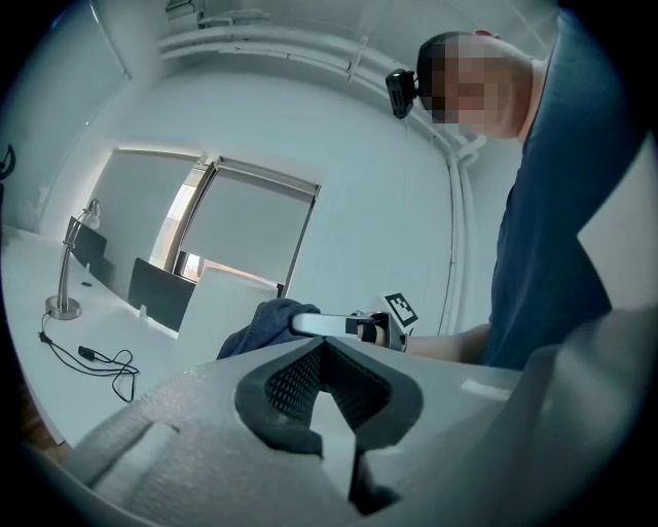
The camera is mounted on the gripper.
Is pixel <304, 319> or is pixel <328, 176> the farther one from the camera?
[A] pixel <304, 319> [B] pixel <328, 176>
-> B
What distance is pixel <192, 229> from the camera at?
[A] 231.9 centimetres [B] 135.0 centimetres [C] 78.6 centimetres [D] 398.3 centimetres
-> C
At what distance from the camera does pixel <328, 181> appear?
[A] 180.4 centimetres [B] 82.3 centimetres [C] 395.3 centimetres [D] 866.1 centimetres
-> B
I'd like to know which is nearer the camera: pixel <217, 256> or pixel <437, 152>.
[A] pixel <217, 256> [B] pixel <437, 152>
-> A
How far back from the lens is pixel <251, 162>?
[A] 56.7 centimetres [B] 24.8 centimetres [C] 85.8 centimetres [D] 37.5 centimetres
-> C
